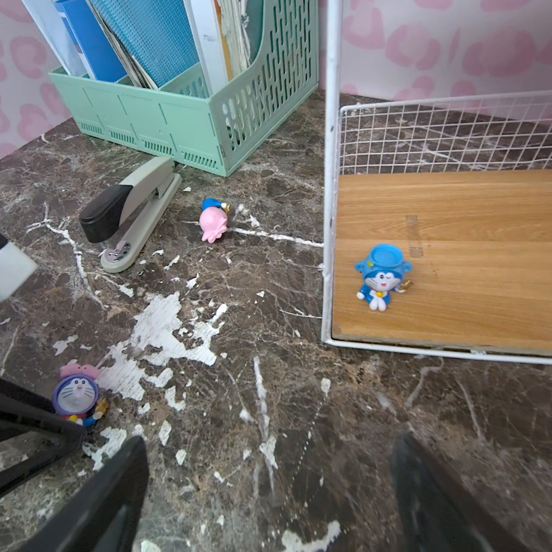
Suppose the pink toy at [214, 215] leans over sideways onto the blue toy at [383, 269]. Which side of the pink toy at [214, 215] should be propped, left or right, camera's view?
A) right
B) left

A

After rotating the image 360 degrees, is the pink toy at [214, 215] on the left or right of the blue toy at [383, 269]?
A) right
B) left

B

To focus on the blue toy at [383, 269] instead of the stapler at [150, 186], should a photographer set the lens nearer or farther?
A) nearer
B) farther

A

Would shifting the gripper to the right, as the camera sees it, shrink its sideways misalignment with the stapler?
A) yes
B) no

B

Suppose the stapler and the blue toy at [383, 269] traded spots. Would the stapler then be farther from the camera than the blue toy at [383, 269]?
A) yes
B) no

B

